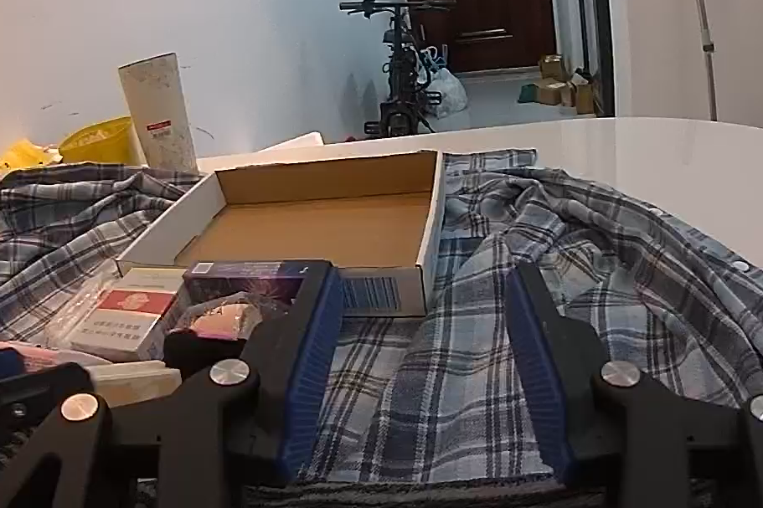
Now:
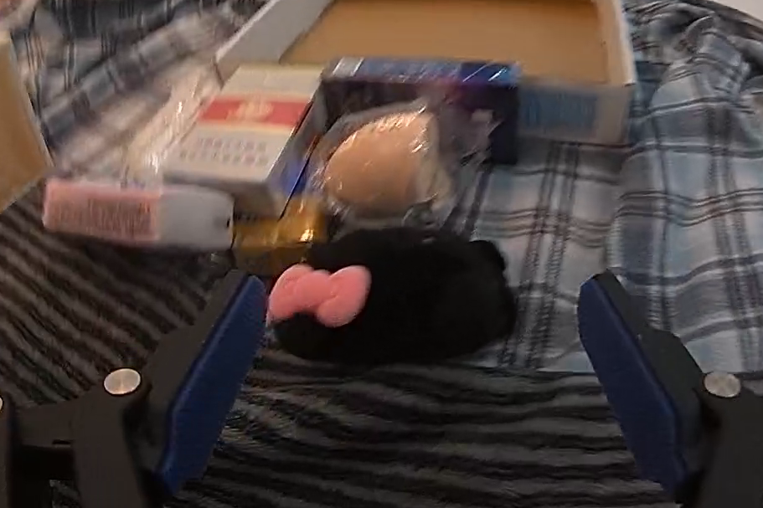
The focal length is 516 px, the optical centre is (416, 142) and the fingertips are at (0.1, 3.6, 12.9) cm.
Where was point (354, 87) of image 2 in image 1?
[209, 282]
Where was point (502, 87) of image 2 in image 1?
[306, 280]
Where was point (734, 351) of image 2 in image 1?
[480, 469]
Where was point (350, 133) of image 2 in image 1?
[197, 317]
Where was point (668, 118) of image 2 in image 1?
[463, 287]
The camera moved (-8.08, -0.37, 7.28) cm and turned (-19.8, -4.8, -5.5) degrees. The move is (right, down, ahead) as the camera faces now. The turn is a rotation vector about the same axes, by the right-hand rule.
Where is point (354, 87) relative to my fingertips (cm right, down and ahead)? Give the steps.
Match in image 1: (209, 282)
Lens distortion: too large to triangulate
Depth by eye ≈ 25.0 cm
Right of the camera = (x − centre x) × depth ÷ focal length = (354 − 416) × 25.0 ÷ 516 = -3.0 cm
Down from the camera = (y − centre y) × depth ÷ focal length = (87 − 142) × 25.0 ÷ 516 = -2.7 cm
Offset = (right, down, depth) − fingertips = (-3.0, -2.7, 25.0) − (0.1, 3.6, 12.9) = (-3.1, -6.3, 12.1) cm
Would the fingertips close on that exact spot? no
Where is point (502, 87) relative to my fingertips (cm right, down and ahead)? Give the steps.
Match in image 1: (306, 280)
Lens distortion: small
With the camera's turn undone = (306, 280) rotated by (19.8, 4.8, 5.5) degrees = (349, 89)
Shift in x = 349 − 502 = -153 px
Pixels from centre = 349 − 416 = -67 px
Depth = (focal length × move right − pixels from centre × move ahead) ÷ shift = (516 × (-8.08) − (-67) × 7.28) ÷ (-153) = (-4169.28 − (-487.76)) ÷ (-153) = -3681.52 ÷ (-153) = 24.1 cm
Right of the camera = (x − centre x) × depth ÷ focal length = (502 − 416) × 24.1 ÷ 516 = 4.0 cm
Down from the camera = (y − centre y) × depth ÷ focal length = (87 − 142) × 24.1 ÷ 516 = -2.6 cm
Offset = (right, down, depth) − fingertips = (4.0, -2.6, 24.1) − (0.1, 3.6, 12.9) = (3.9, -6.2, 11.2) cm
Would the fingertips close on that exact spot? no
